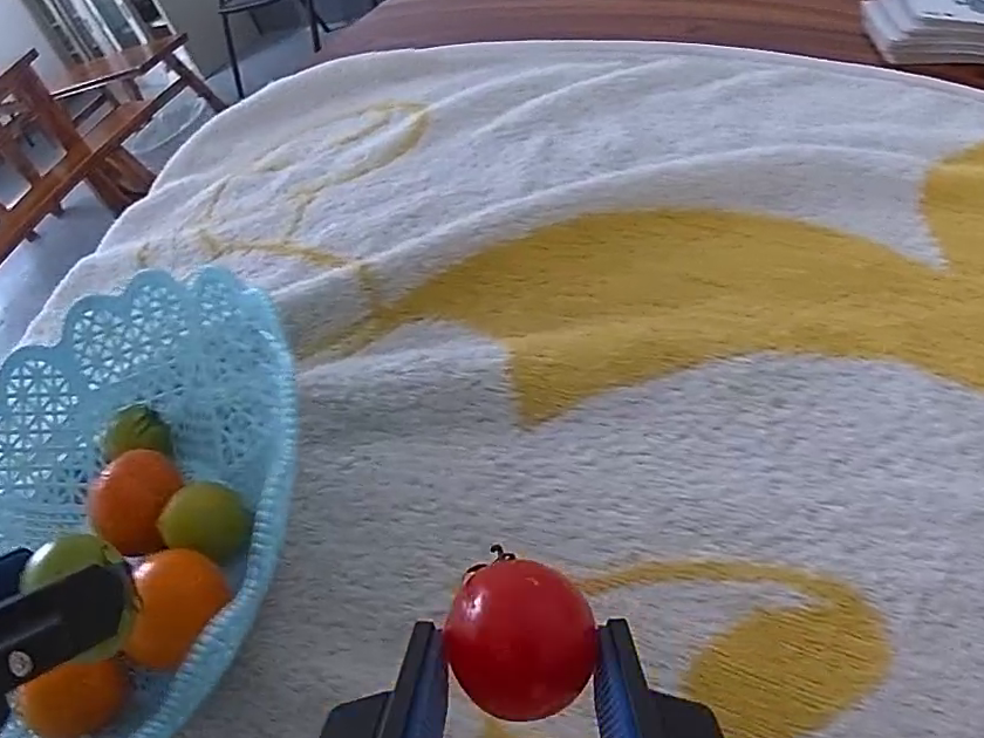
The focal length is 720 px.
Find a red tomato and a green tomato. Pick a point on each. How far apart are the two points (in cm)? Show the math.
Red tomato: at (517, 635), depth ≈ 11.1 cm
Green tomato: at (205, 518), depth ≈ 21.7 cm
Difference across the image ≈ 10.2 cm
Depth difference = 21.7 − 11.1 = 10.6 cm
Distance = √(difference across the image² + depth difference²) = √(10.2² + 10.6²) = 14.7 cm
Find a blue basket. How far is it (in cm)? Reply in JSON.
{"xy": [198, 349], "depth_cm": 26.3}
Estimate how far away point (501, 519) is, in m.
0.217
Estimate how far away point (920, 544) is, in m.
0.176
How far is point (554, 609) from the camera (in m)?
0.113
